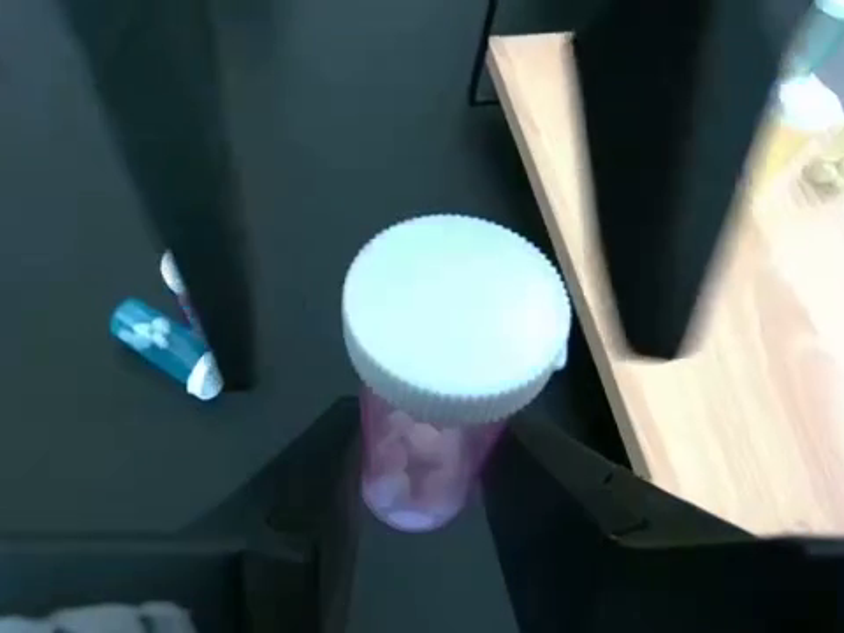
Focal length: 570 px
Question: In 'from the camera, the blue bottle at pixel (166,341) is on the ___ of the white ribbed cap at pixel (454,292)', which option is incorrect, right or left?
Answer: right

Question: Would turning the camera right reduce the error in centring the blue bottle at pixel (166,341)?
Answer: no

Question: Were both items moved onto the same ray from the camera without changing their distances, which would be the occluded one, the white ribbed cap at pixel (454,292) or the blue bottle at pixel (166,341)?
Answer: the blue bottle

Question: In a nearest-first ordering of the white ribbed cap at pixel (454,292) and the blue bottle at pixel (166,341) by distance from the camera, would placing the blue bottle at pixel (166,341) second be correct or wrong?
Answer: correct

